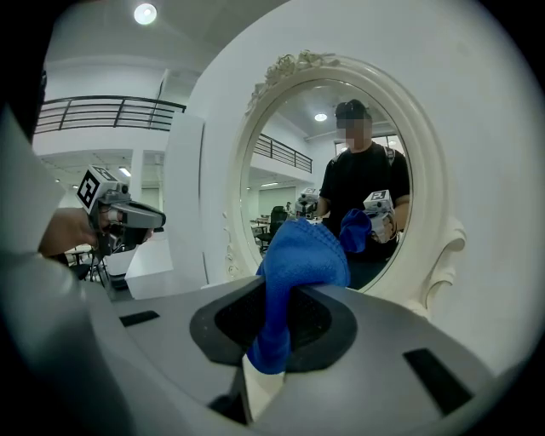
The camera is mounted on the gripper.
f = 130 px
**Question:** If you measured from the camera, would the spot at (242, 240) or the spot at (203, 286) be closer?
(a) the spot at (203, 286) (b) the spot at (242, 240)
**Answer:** b

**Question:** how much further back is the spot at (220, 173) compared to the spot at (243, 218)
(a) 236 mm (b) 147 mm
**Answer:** b

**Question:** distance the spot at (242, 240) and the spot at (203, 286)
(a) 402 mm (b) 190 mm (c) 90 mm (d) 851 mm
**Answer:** d

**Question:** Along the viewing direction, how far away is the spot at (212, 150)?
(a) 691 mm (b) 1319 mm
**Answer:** a

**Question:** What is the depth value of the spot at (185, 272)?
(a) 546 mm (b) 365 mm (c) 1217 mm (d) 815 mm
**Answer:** d

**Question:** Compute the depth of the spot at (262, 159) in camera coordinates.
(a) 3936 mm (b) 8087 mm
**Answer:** a

